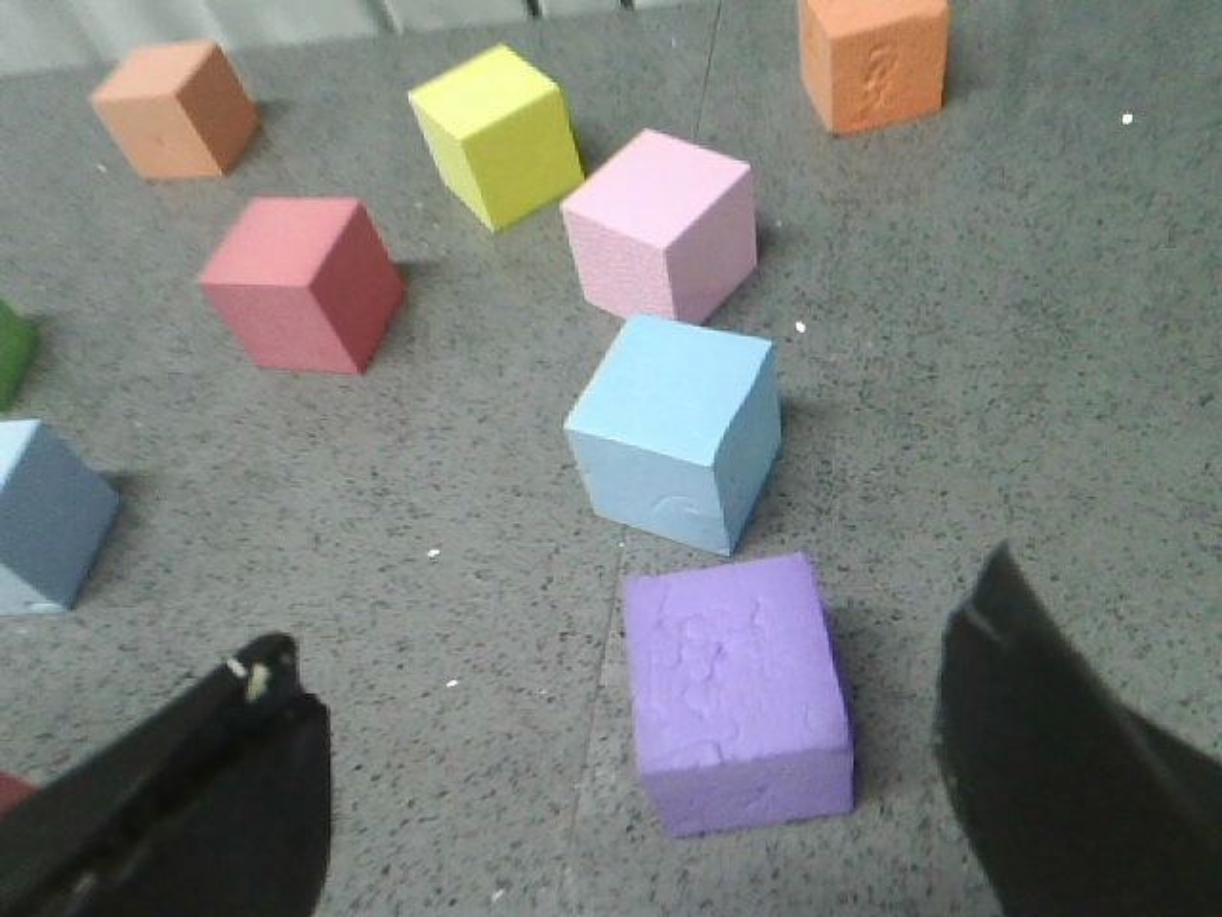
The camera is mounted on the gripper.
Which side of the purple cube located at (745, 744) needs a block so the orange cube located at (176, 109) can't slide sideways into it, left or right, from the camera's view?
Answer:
left
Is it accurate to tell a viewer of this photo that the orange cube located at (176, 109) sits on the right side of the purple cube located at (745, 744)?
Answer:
no
